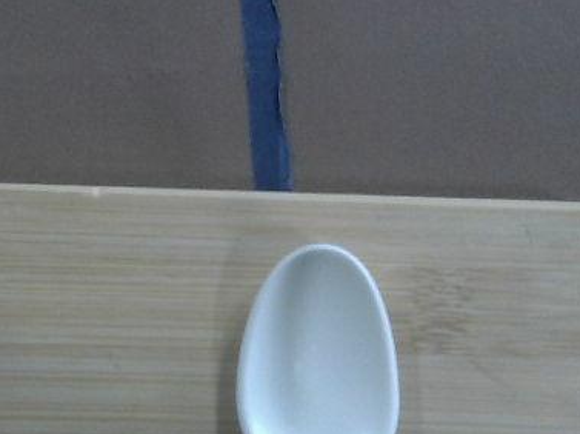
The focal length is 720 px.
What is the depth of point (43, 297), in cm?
15.5
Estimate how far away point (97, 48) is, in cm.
17.6
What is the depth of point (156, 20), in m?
0.177
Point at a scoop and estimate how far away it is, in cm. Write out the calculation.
Location: (317, 368)
Edges: (239, 416), (397, 416)
Apparent size = 397 - 239 = 158 px
Real size ≈ 3.2 cm
Depth = focal length * real size / apparent size = 720 * 3.2 / 158 = 14.6 cm
